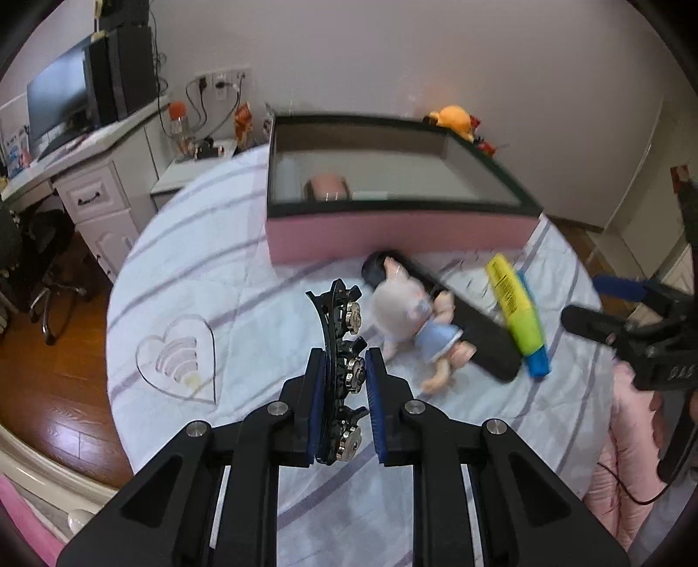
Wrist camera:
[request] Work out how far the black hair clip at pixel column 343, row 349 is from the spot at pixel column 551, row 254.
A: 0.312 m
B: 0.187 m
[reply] A
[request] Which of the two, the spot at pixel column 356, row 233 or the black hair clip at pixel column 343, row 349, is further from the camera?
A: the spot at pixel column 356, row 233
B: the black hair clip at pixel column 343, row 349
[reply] A
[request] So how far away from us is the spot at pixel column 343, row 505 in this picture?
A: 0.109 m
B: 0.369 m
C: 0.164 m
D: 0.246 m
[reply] A
